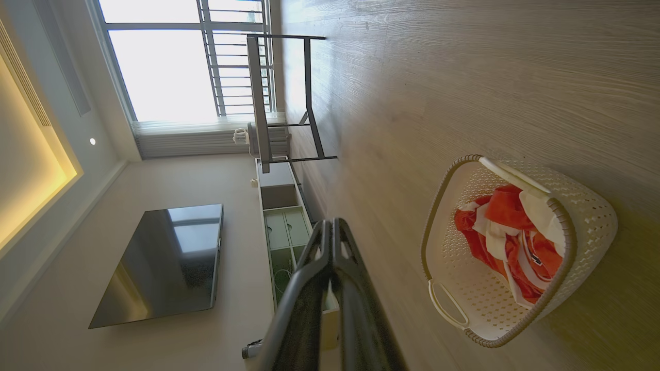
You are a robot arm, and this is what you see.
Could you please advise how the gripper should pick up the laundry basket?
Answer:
Grip it gently by a handle or the rim and keep it upright so that nothing inside falls out.
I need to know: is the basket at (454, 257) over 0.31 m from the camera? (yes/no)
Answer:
Yes.
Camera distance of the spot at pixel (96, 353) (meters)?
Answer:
Along the camera's viewing axis, the spot at pixel (96, 353) is 1.44 m out.
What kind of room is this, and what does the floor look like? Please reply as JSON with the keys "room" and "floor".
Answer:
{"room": "living room", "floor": "wood-look"}
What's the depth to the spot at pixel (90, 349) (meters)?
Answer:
The spot at pixel (90, 349) has a depth from the camera of 1.45 m.
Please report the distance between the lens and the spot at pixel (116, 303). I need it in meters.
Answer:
Relative to the camera, the spot at pixel (116, 303) sits at a depth of 1.60 m.
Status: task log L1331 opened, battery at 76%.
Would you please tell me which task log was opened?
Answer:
Task log L1331.
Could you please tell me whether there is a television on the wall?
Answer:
Yes, there is.
